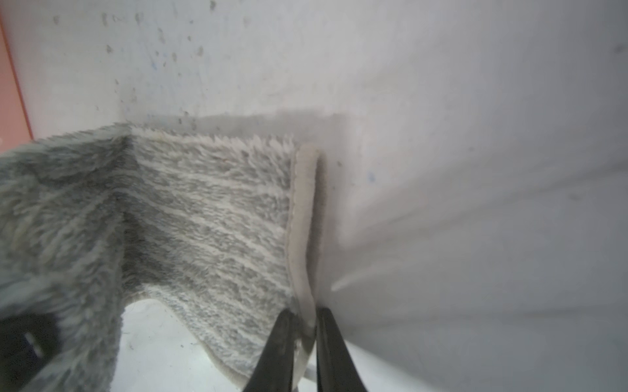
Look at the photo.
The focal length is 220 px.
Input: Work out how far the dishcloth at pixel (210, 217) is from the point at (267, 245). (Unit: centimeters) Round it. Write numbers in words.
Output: three centimetres
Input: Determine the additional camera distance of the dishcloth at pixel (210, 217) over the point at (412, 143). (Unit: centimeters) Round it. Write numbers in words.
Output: three centimetres
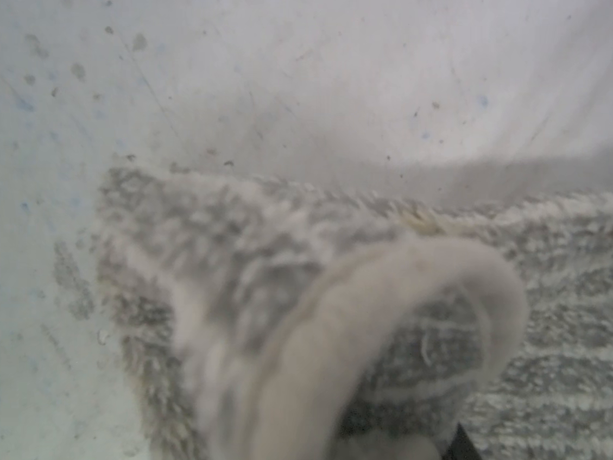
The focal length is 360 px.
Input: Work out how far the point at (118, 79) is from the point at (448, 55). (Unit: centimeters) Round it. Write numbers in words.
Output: eight centimetres
